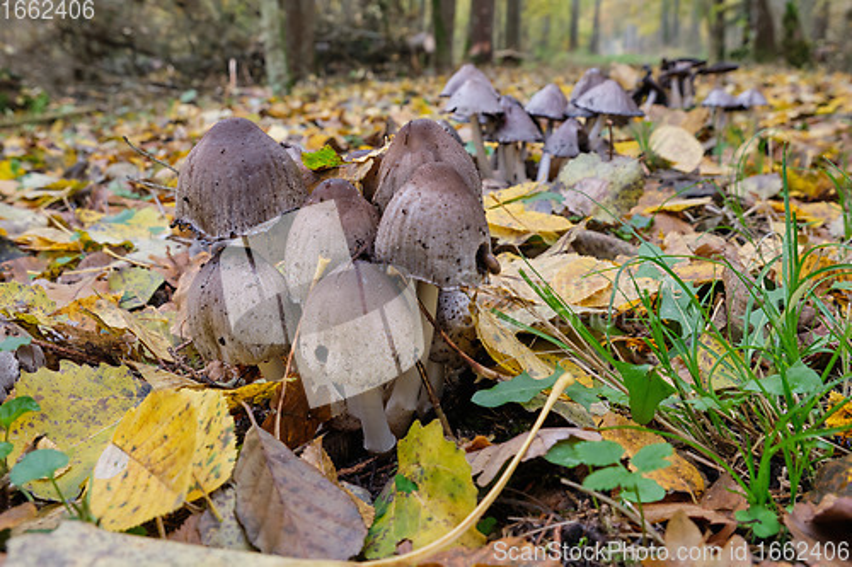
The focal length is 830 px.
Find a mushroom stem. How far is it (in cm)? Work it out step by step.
Position in the image: (411, 375)
Edge pixels: (396, 433), (433, 286)
Apparent size = sqrt((433 - 396)^2 + (433 - 286)^2) = 152 px
True size: about 6.1 cm
Depth = focal length * true size / apparent size = 830 * 6.1 / 152 = 33.3 cm
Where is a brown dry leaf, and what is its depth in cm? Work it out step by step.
Position in the image: (292, 504)
Edge pixels: (241, 457), (351, 555)
Apparent size = sqrt((351 - 241)^2 + (555 - 457)^2) = 147 px
True size: about 4.6 cm
Depth = focal length * true size / apparent size = 830 * 4.6 / 147 = 26.0 cm
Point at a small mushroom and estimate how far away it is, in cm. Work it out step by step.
Position in the image: (433, 252)
Edge pixels: (399, 429), (443, 164)
Apparent size = sqrt((443 - 399)^2 + (429 - 164)^2) = 269 px
True size: about 9.3 cm
Depth = focal length * true size / apparent size = 830 * 9.3 / 269 = 28.7 cm
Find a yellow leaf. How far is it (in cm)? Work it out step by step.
Position in the image: (147, 462)
Edge pixels: (111, 530), (184, 392)
Apparent size = sqrt((184 - 111)^2 + (530 - 392)^2) = 156 px
True size: about 5.1 cm
Depth = focal length * true size / apparent size = 830 * 5.1 / 156 = 27.1 cm
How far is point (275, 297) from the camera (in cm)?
31.3
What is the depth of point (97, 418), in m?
0.317
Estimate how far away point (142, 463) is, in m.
0.272
